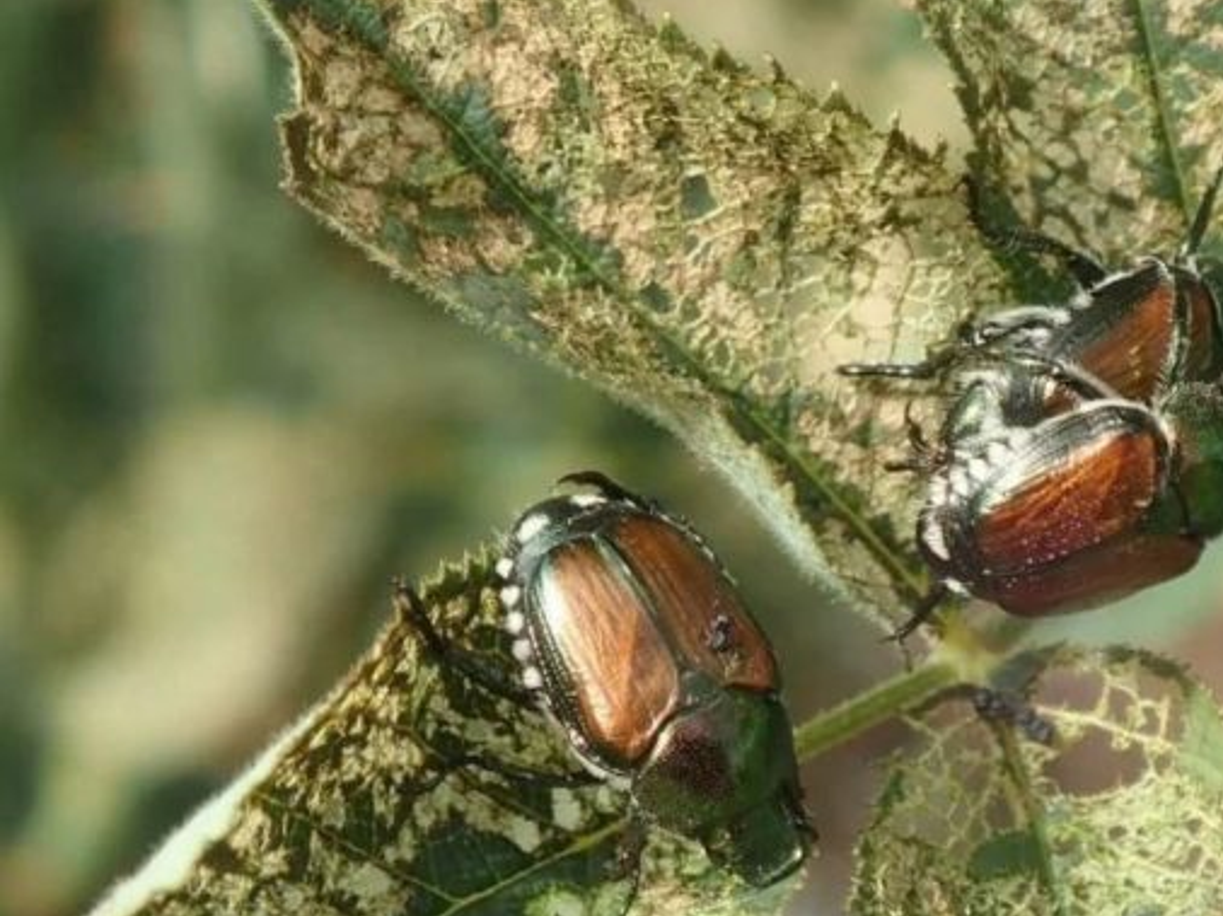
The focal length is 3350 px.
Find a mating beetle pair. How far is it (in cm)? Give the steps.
Position in the image: (1086, 436)
Edges: (907, 634), (1216, 175)
Apparent size = √((1216 − 907)² + (634 − 175)²) = 553 px
Real size ≈ 1.4 cm
Depth = focal length × real size ÷ apparent size = 3350 × 1.4 ÷ 553 = 8.5 cm
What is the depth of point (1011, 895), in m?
0.080
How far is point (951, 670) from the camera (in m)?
0.085
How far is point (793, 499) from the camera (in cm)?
8.4
